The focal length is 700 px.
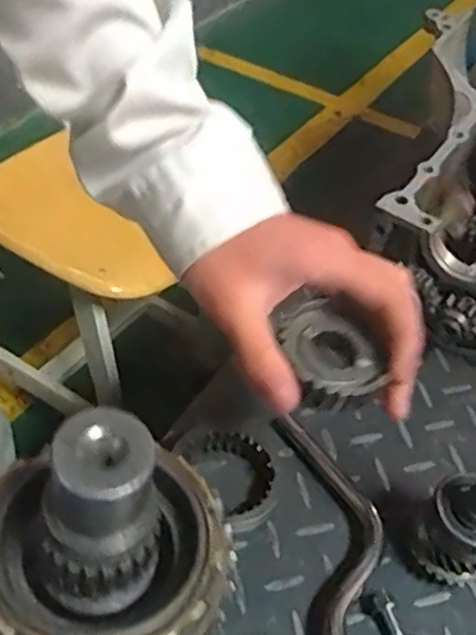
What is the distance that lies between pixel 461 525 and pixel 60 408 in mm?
868

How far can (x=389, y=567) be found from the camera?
40.7 centimetres

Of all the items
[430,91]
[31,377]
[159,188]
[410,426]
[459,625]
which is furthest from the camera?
[430,91]

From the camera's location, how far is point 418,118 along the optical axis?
216.0 centimetres

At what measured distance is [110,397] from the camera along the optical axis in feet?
3.354

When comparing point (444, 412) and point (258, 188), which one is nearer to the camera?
point (258, 188)

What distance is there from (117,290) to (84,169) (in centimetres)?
53.9

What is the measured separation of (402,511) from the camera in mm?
426

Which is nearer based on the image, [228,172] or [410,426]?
[228,172]

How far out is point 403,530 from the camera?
418 mm

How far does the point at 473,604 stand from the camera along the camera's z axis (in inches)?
15.70

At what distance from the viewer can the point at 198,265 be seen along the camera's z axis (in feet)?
1.128

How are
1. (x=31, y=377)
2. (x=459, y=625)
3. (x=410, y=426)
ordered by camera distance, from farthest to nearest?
1. (x=31, y=377)
2. (x=410, y=426)
3. (x=459, y=625)

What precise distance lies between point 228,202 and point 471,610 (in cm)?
26.7

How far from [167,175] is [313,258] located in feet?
0.274

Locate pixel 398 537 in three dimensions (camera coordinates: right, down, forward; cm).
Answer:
(9.6, 13.2, 41.5)

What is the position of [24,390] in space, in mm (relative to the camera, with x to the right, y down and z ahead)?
(-354, 120, 1151)

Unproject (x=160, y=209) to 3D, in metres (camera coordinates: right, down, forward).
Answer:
(-0.039, -0.054, 0.354)

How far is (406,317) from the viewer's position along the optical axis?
33.2 cm

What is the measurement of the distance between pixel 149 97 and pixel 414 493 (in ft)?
0.943

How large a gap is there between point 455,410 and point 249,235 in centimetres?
23.5

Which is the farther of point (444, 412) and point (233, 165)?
point (444, 412)

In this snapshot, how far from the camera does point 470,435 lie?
48.2cm
